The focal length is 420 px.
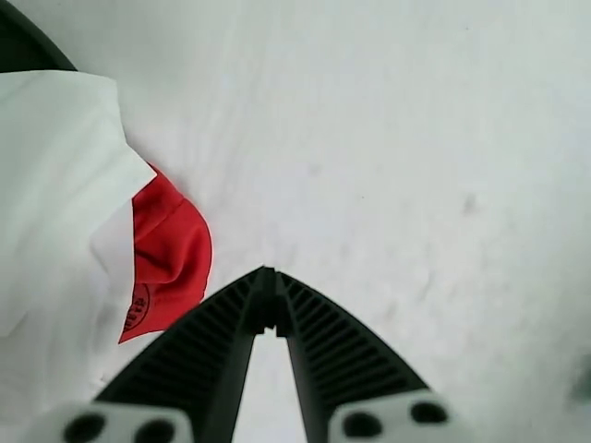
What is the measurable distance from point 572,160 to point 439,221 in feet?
0.23

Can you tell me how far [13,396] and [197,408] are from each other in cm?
15.2

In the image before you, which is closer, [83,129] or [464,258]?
[83,129]

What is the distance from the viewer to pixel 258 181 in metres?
0.20

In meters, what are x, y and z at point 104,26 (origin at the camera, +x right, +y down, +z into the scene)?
(-0.084, -0.087, 0.185)

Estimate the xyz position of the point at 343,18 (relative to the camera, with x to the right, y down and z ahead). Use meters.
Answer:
(0.022, -0.091, 0.188)

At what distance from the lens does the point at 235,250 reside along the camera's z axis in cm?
21.4

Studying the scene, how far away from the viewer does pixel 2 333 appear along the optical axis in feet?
0.56

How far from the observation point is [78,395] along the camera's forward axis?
19.6 centimetres

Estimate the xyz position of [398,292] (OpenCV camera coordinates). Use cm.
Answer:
(5.5, 3.7, 22.3)

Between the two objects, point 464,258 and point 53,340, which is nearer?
point 53,340

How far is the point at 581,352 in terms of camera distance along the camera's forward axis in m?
0.24

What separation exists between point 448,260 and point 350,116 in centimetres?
9.1

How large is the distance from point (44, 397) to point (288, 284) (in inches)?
5.57

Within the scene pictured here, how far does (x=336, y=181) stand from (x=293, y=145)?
1.10 inches

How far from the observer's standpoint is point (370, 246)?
216 millimetres

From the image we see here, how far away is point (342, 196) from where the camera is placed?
208 mm

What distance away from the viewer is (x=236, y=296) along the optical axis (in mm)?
116

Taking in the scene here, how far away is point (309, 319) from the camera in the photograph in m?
0.10

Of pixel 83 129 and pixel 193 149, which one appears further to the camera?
pixel 193 149

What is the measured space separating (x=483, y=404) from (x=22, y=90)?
11.01 inches
